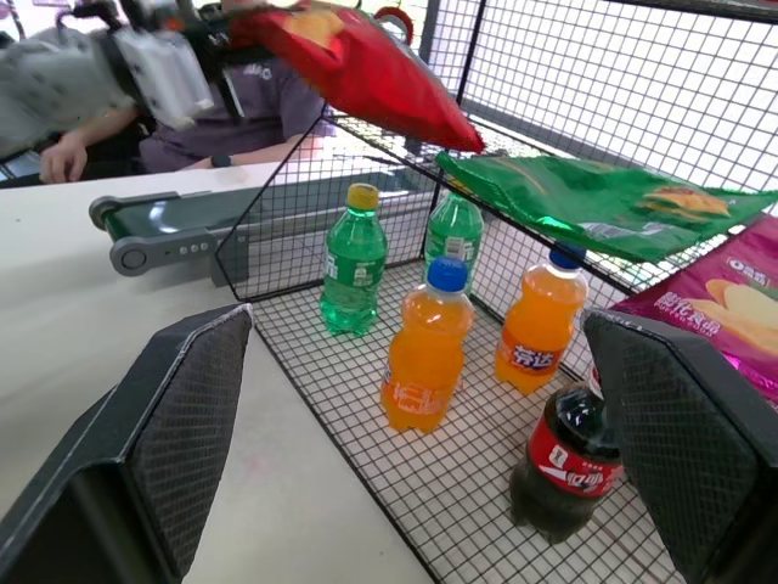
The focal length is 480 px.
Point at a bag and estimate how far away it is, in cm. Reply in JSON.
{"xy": [630, 213], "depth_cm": 29.6}
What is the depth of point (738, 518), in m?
0.061
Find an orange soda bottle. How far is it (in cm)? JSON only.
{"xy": [426, 359], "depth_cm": 35.9}
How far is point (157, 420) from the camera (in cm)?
6.3
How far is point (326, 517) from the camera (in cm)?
33.7
